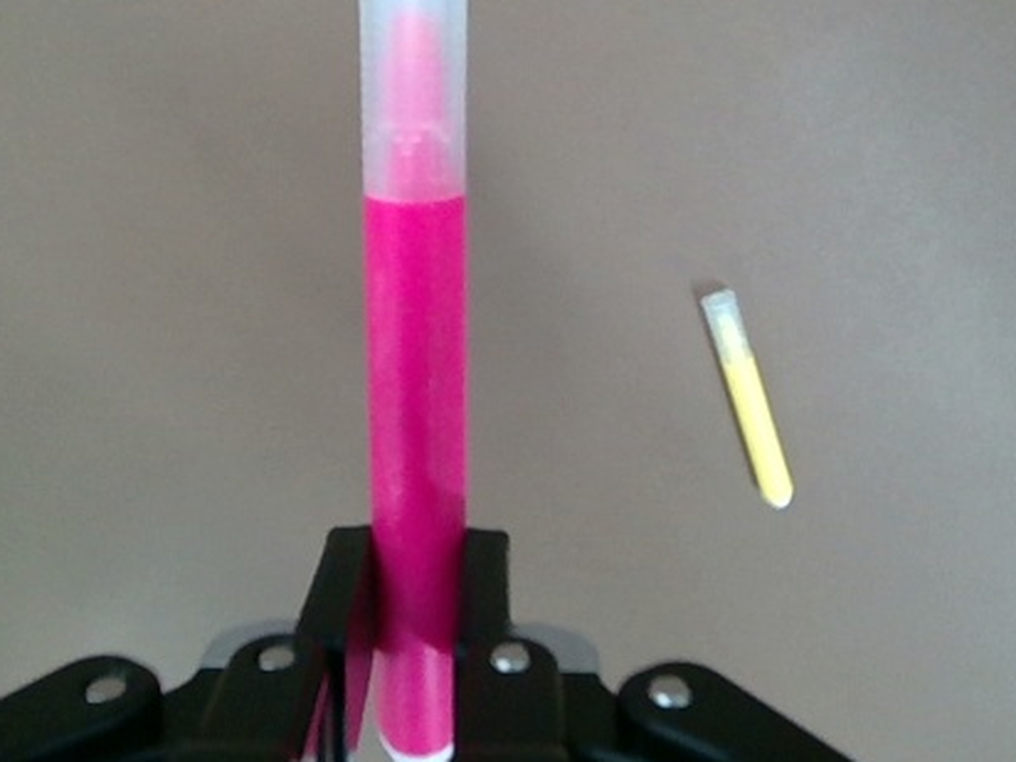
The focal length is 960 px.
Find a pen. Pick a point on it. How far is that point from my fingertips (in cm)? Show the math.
Where the fingertips would meet: at (424, 590), depth ≈ 16.4 cm
Pen: at (413, 366), depth ≈ 13.4 cm
Forward = object depth − fingertip depth = 13.4 − 16.4 = -3.0 cm
Right of the fingertips ≈ 0.0 cm
Down from the fingertips ≈ -4.2 cm
Straight-line distance = √(forward² + right² + down²) = √((-3.0)² + 0.0² + (-4.2)²) = 5.2 cm
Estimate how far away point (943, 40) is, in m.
0.41
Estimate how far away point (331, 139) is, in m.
0.41
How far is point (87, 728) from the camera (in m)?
0.10
